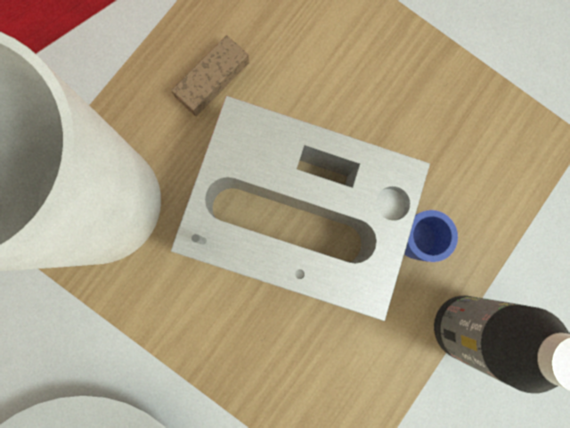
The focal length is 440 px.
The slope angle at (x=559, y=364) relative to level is 0°.
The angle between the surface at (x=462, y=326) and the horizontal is 90°.
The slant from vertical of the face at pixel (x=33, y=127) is 1°.
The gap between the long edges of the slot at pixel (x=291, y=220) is 34 millimetres.
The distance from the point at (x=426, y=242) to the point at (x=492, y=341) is 114 millimetres.
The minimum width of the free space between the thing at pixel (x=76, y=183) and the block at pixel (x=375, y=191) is 28 millimetres.
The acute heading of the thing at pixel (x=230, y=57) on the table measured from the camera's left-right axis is 48°.
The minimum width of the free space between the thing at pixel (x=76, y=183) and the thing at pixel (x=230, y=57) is 57 millimetres.
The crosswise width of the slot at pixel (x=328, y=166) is 20 millimetres.
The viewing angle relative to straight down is 7°.
